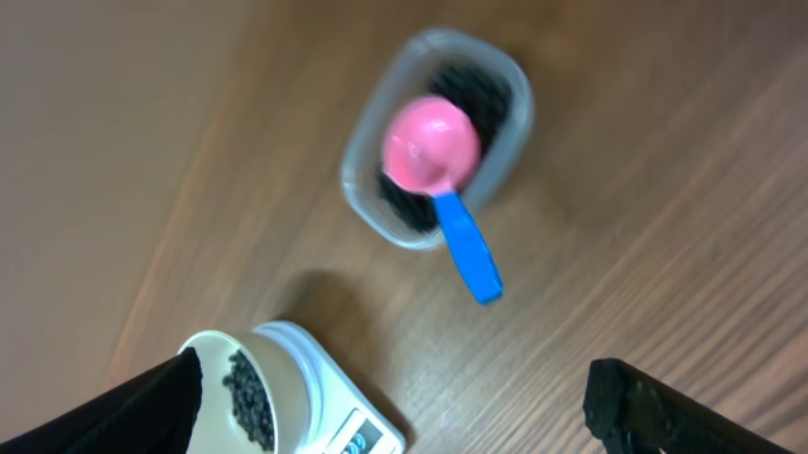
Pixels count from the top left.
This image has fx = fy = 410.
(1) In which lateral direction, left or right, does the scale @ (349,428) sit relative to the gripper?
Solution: left
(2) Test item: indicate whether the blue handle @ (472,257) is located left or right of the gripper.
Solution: right
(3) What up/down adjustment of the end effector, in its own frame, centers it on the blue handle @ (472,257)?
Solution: down: 6.3 centimetres
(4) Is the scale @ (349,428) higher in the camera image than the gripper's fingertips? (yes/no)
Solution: no
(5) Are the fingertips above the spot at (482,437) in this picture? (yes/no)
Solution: yes
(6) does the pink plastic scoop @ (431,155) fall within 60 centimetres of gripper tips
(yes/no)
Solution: yes
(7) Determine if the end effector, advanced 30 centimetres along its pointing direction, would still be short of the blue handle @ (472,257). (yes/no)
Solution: no
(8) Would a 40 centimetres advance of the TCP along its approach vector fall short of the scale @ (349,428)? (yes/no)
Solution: no
